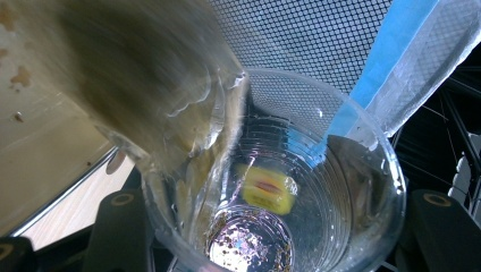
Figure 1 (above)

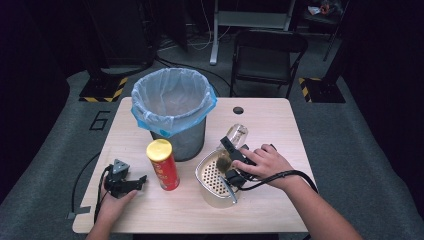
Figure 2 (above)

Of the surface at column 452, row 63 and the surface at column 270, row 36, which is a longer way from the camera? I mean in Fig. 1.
surface at column 270, row 36
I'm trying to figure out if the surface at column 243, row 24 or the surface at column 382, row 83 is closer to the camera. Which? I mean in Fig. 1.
surface at column 382, row 83
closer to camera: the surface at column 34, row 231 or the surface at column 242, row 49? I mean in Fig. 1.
surface at column 242, row 49
